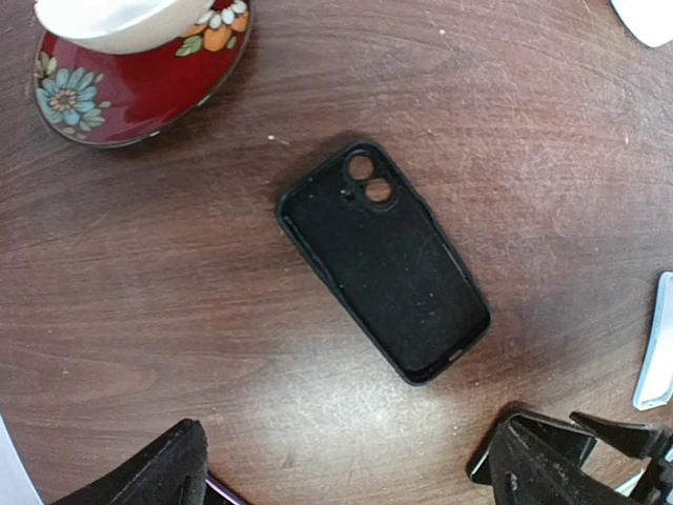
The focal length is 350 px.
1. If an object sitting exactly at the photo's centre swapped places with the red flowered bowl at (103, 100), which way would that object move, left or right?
left
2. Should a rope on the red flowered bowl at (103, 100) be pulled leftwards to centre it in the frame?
no
